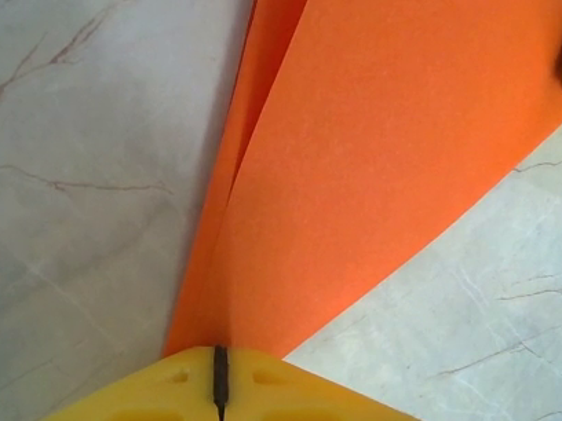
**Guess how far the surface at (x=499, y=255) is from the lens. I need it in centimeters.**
Looks like 12.3 centimeters.

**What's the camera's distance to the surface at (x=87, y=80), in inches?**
Depth: 2.6 inches.

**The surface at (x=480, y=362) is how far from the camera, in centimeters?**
13.7 centimeters, roughly.

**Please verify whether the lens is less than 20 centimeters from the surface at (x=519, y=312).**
yes

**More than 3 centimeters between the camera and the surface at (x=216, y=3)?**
yes

